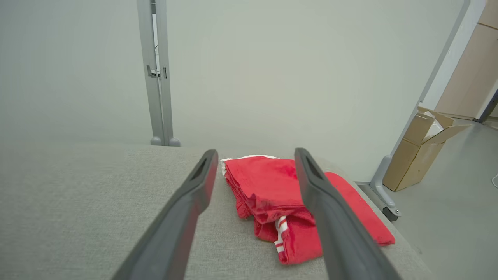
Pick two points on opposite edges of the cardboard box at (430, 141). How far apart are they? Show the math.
True span ≈ 42.5 cm
Endpoints: (407, 186), (444, 116)
Span in the image = √((444 − 407)² + (186 − 116)²) = 79 px
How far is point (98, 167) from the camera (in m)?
0.35
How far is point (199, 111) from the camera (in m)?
0.71
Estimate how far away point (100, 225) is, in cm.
24.5
